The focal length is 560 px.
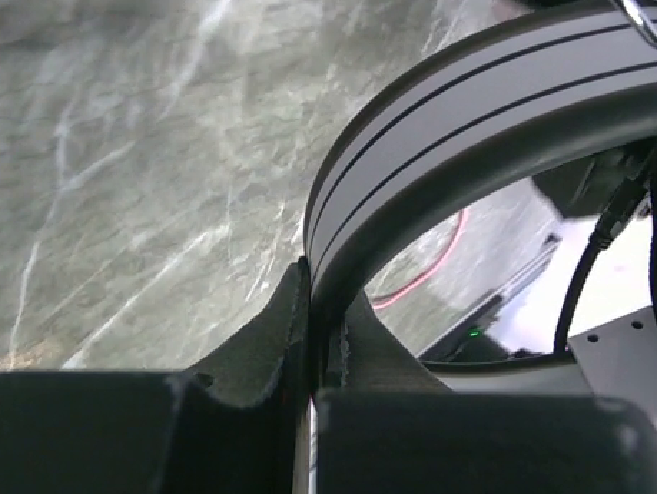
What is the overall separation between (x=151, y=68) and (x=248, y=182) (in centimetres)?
8.3

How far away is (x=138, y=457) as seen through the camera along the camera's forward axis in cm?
3.4

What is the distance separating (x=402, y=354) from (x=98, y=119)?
144 millimetres

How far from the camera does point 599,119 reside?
8.1 centimetres

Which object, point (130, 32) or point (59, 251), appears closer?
point (130, 32)

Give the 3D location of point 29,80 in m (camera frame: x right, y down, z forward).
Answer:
(-0.088, -0.049, 0.165)

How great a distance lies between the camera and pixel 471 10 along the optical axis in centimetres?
31.7

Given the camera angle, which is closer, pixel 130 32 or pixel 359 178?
pixel 359 178

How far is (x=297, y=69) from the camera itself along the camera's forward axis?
0.24m

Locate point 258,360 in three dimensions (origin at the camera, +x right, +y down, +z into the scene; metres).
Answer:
(-0.011, 0.018, 0.089)

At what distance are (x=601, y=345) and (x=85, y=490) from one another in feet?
0.65

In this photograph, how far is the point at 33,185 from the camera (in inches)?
7.35

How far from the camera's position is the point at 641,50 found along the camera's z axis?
0.09 metres

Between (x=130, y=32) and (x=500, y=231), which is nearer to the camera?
(x=130, y=32)

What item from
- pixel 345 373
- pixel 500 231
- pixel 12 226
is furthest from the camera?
pixel 500 231

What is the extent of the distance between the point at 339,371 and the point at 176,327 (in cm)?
22.1

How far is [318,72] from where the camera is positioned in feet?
0.83

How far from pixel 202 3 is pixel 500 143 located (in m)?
0.14

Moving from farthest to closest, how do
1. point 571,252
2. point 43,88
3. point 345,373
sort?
point 571,252
point 43,88
point 345,373

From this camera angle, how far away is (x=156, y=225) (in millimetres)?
237

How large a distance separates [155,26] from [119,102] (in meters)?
0.03

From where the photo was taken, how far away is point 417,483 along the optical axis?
3.3 centimetres

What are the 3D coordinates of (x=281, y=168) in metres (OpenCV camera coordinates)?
(-0.023, -0.039, 0.276)
